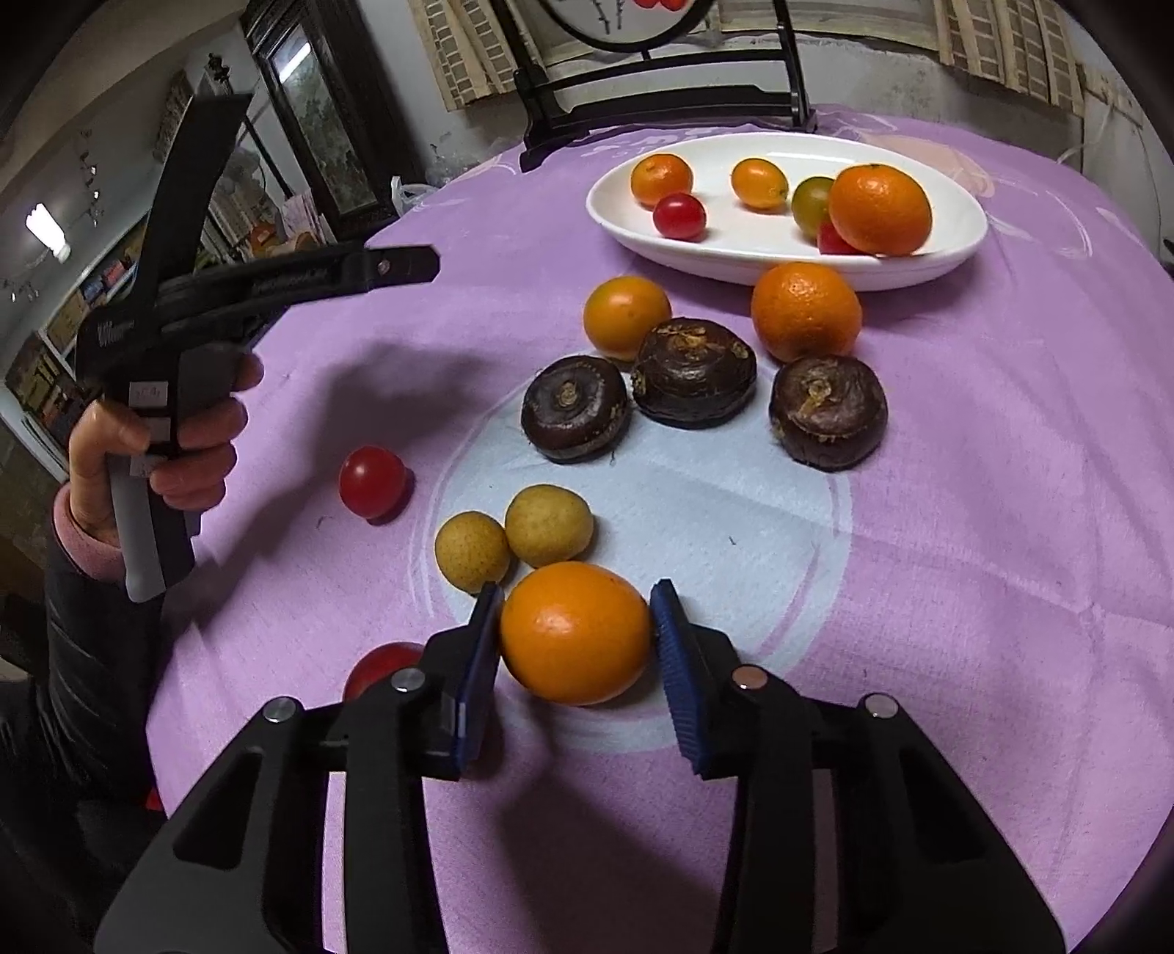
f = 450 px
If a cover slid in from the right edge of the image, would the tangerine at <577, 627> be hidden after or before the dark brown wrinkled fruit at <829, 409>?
after
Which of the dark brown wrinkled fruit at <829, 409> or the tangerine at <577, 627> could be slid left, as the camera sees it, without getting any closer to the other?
the tangerine
